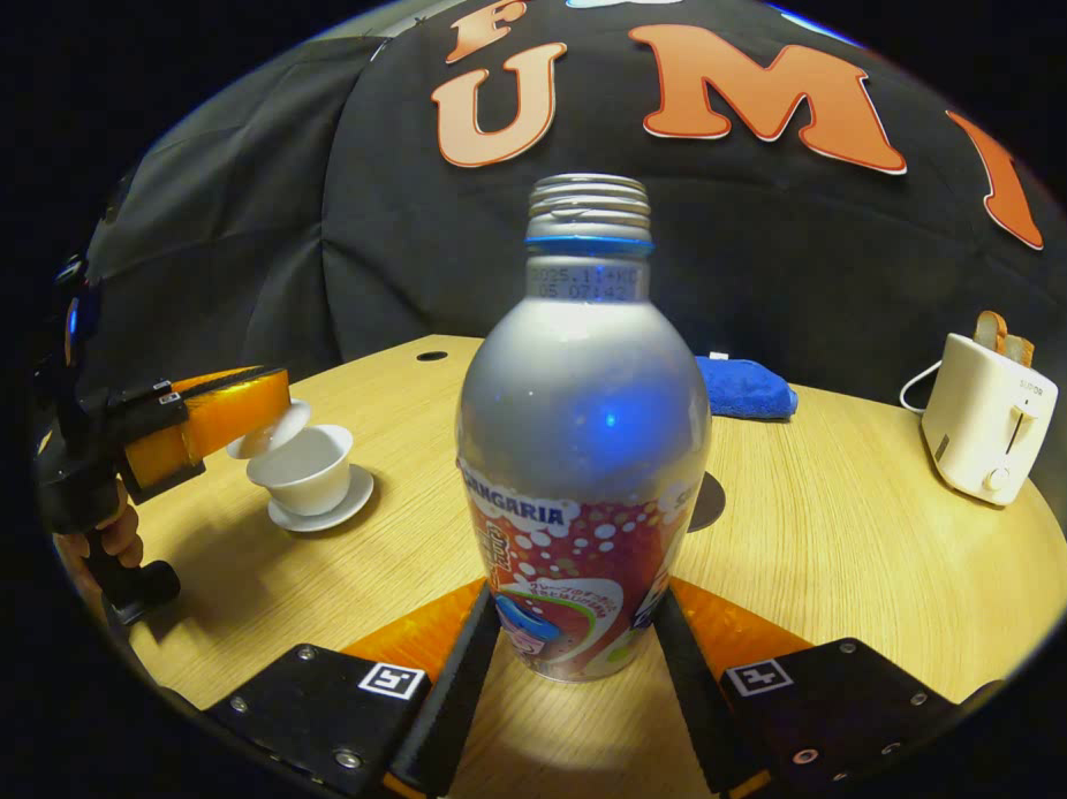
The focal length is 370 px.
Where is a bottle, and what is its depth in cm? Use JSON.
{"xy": [585, 412], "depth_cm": 7.0}
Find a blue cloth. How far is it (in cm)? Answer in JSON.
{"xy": [749, 393], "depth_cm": 39.7}
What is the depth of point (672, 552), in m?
0.098
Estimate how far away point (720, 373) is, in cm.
42.3
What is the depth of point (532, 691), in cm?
13.3
